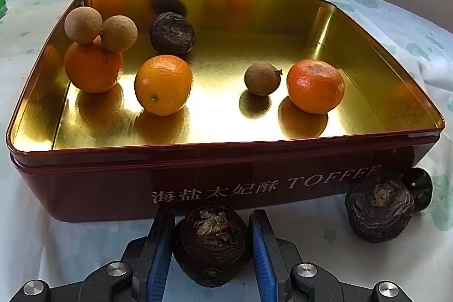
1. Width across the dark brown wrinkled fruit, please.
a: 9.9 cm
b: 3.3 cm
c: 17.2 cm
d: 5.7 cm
b: 3.3 cm
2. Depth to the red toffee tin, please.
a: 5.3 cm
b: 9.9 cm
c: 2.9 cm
b: 9.9 cm
